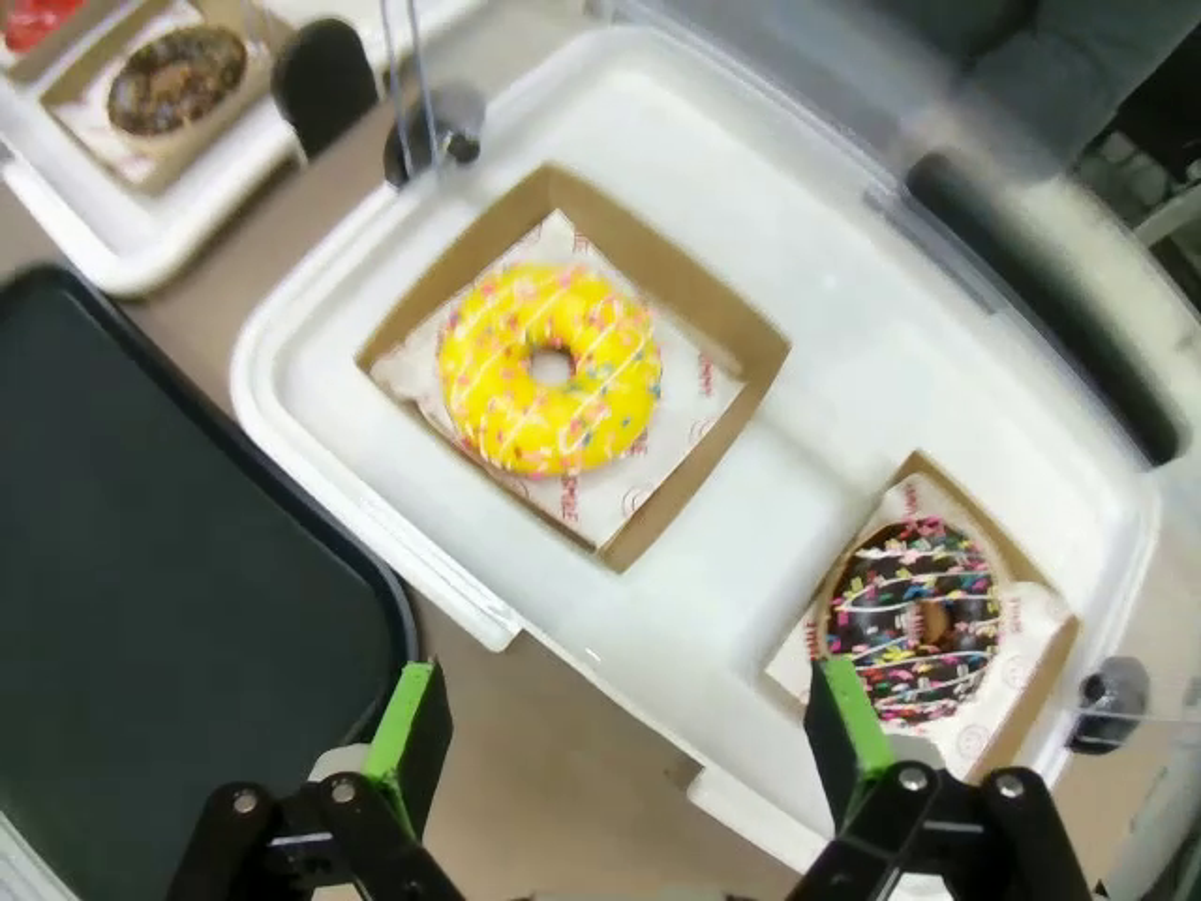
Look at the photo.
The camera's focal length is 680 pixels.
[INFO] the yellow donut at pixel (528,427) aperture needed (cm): 9.0
